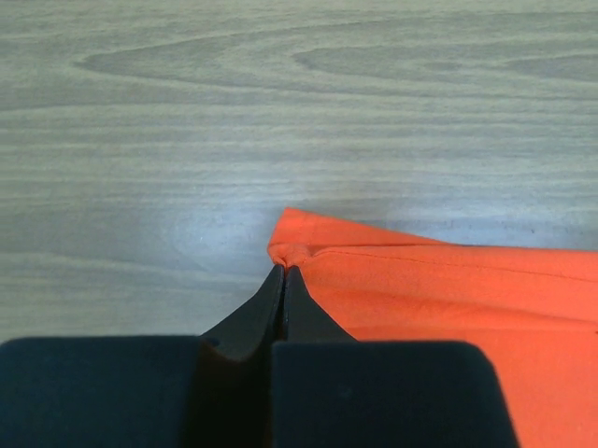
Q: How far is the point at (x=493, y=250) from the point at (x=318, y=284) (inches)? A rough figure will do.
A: Just about 4 inches.
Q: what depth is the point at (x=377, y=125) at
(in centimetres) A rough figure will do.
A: 20 centimetres.
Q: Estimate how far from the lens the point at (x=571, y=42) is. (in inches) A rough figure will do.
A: The point at (x=571, y=42) sits about 8 inches away.
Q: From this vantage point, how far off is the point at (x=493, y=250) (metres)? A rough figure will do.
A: 0.19 metres or so.
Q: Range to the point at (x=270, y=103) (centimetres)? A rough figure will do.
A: Roughly 20 centimetres.
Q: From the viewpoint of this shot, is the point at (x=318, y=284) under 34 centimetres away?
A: yes
